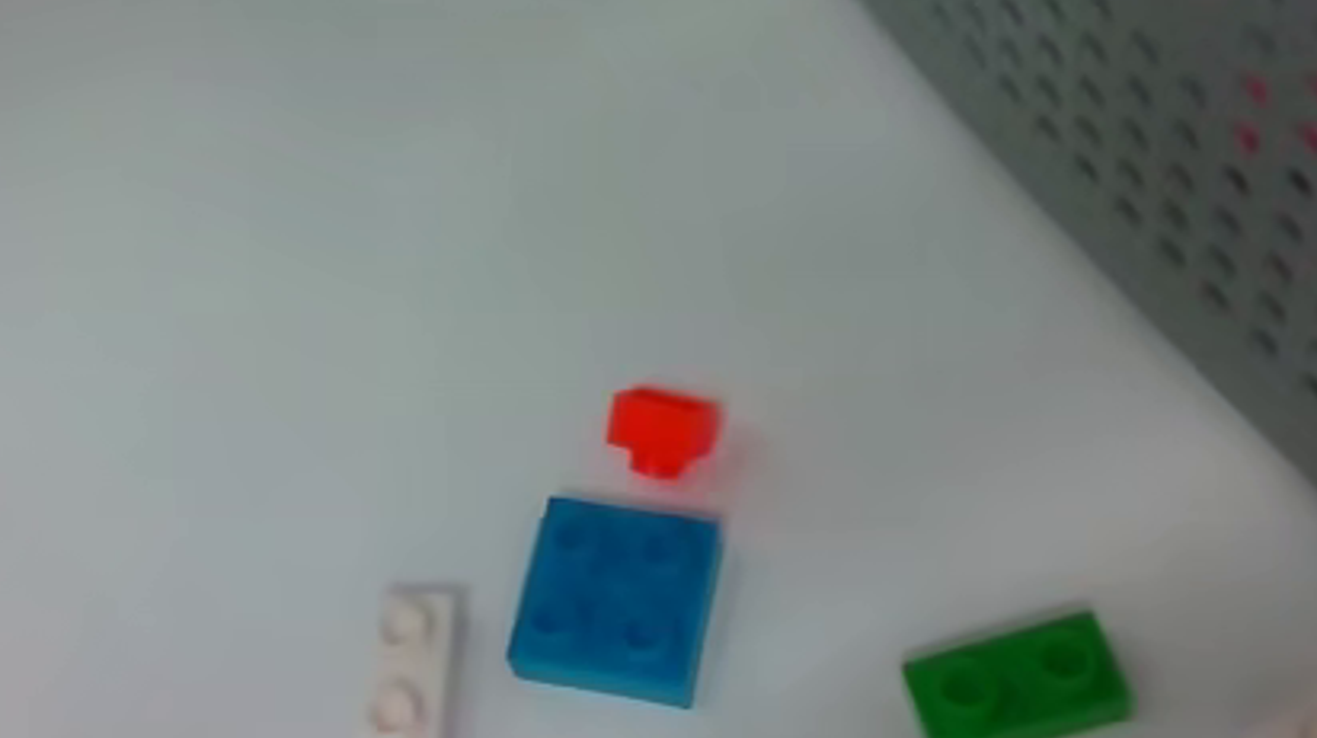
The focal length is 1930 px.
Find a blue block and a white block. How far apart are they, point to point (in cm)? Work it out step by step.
Blue block: pixel (621, 579), depth ~ 32.8 cm
White block: pixel (401, 733), depth ~ 33.4 cm
Offset across the image ~ 4.6 cm
Depth offset = 33.4 - 32.8 = 0.6 cm
Total distance = sqrt(offset across the image**2 + depth offset**2) = sqrt(4.6**2 + 0.6**2) = 4.6 cm
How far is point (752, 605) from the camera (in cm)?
33.0
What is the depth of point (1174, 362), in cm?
33.2
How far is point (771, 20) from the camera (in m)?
0.39
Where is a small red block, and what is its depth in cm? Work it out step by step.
Location: (666, 429)
Opposite edges: (608, 421), (711, 446)
Apparent span = sqrt((711 - 608)**2 + (446 - 421)**2) = 106 px
True span ~ 1.9 cm
Distance from the camera = focal length * true span / apparent span = 1930 * 1.9 / 106 = 34.6 cm
